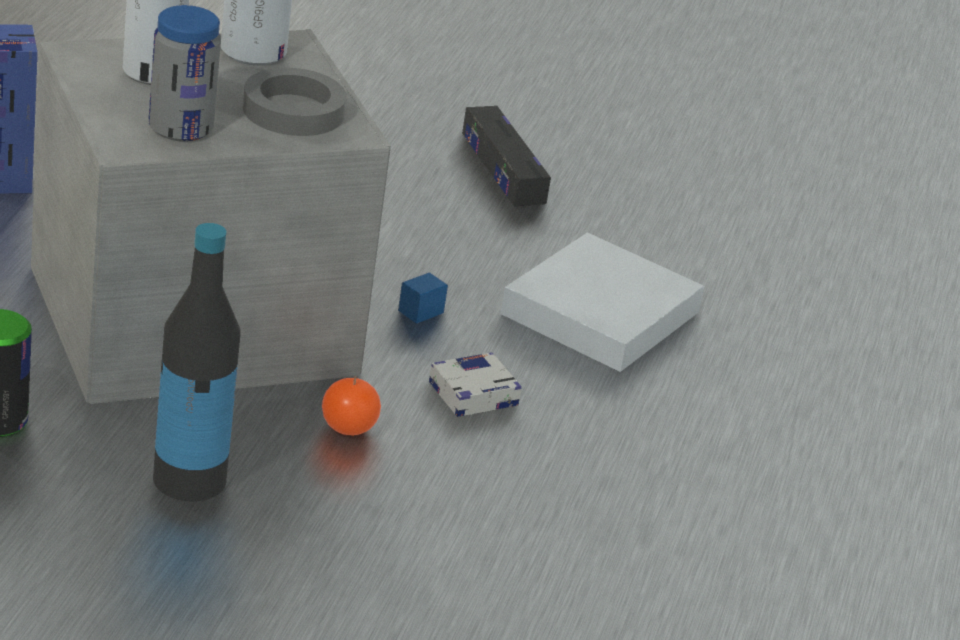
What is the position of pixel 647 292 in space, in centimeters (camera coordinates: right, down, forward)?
(20.0, -3.3, 281.3)

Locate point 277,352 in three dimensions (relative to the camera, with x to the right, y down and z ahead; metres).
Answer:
(-0.222, 0.036, 2.592)

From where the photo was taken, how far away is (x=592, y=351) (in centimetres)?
274.2

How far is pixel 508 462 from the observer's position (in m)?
2.551

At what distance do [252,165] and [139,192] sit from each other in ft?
0.396

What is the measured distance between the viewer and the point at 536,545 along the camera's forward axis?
7.985ft

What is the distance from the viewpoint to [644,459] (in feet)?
8.497

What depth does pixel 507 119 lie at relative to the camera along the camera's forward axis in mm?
3136

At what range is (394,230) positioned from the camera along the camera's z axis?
293.3cm

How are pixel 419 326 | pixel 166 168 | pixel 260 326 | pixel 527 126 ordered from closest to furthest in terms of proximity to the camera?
pixel 166 168 → pixel 260 326 → pixel 419 326 → pixel 527 126

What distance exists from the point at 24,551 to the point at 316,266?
0.456 m

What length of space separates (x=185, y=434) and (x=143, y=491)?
0.092 meters

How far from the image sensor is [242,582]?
2320mm

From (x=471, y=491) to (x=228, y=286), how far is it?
339 mm

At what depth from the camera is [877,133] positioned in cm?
334.2

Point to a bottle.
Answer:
(198, 379)

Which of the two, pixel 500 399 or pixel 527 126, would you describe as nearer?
pixel 500 399

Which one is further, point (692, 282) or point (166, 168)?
point (692, 282)
